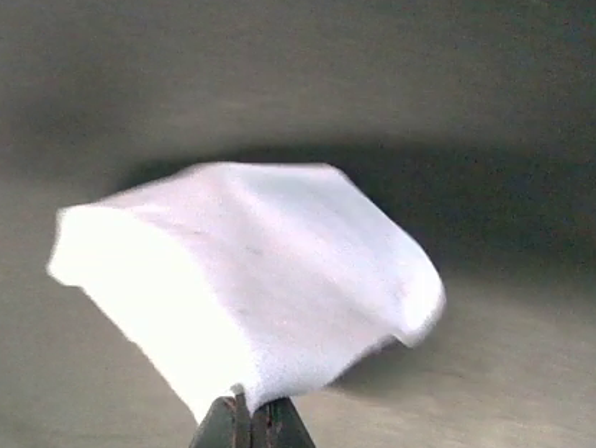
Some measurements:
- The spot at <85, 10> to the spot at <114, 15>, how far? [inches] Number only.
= 0.4
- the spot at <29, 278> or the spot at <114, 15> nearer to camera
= spot at <114, 15>
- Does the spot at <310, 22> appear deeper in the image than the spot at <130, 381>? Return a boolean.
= False
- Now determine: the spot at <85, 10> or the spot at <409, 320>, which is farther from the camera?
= spot at <85, 10>
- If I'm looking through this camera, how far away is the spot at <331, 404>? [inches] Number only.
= 6.3
